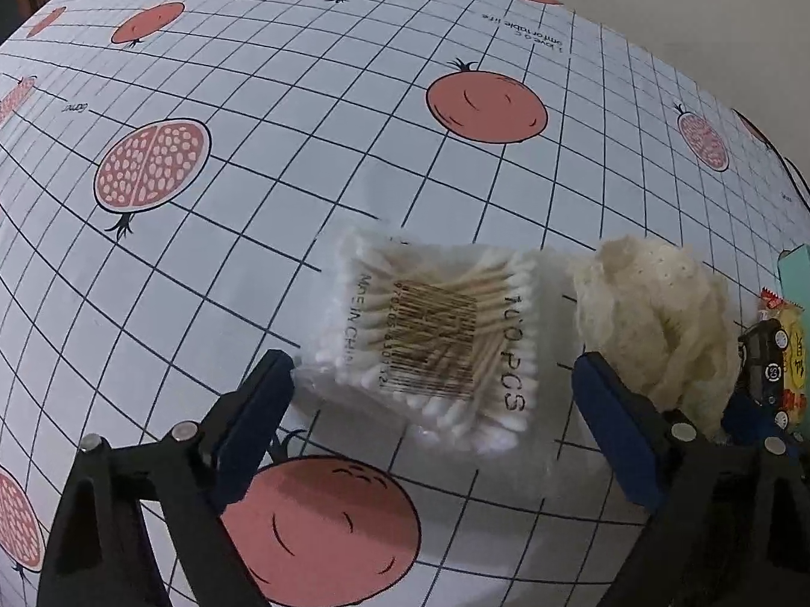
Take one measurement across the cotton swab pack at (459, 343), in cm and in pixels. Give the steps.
True span ≈ 6.2 cm
Edge pixels: (324, 313), (536, 360)
Apparent span = √((536 - 324)² + (360 - 313)²) = 217 px
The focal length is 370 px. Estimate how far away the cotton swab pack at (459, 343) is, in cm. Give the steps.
Distance = focal length · true span / apparent span = 370 · 6.2 / 217 = 10.6 cm
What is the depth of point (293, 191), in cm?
14.5
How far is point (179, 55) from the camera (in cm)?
17.3
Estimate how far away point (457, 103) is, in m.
0.18
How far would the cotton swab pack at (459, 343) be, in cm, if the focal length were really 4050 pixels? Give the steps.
Distance = focal length · true span / apparent span = 4050 · 6.2 / 217 = 115.7 cm
